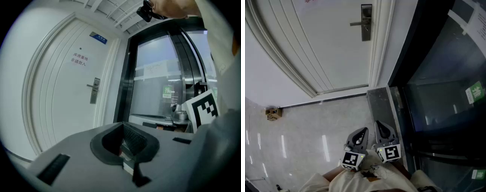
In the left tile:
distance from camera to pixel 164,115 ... 520 mm
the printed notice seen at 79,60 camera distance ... 520 mm
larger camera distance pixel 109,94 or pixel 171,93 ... pixel 109,94
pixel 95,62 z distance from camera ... 662 mm
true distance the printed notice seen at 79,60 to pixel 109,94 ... 588 mm
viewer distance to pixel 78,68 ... 525 mm
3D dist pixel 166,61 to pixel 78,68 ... 1111 mm
